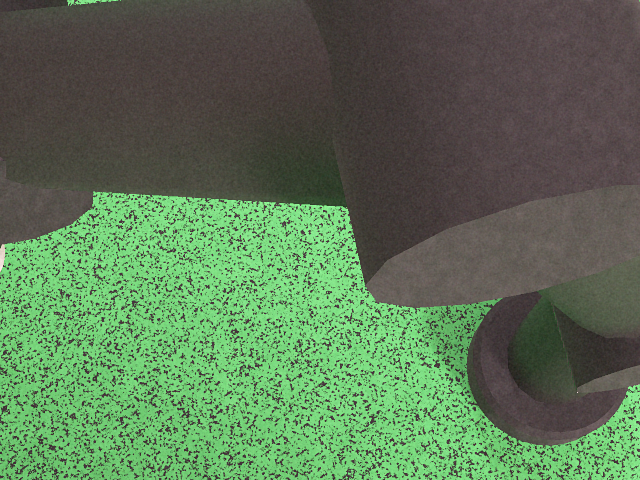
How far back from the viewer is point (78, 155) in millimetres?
277

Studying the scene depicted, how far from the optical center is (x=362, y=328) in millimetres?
652

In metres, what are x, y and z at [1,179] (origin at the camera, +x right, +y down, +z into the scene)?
(-0.098, -0.019, 0.311)

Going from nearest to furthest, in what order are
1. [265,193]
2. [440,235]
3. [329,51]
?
[440,235] → [329,51] → [265,193]

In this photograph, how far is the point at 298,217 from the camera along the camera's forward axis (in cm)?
67.6

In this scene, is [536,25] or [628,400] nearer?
[536,25]

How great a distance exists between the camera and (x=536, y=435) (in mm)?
599

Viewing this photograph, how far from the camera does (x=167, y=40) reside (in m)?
0.25

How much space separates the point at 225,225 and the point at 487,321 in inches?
7.24

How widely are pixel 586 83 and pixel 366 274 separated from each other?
0.192 feet

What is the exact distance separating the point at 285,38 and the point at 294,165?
29mm

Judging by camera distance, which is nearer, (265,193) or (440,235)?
(440,235)

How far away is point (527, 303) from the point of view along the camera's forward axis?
0.62m

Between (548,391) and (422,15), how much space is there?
0.41 m

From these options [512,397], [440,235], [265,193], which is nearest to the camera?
[440,235]

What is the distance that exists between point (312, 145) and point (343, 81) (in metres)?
0.02

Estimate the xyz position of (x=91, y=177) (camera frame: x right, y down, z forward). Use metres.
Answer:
(-0.064, -0.018, 0.285)

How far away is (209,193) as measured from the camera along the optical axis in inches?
10.58

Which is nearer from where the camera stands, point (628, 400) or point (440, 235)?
point (440, 235)

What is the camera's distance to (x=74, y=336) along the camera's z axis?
65.0 cm

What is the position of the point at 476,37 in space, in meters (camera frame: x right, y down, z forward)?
(0.030, -0.039, 0.193)

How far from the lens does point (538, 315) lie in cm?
52.6
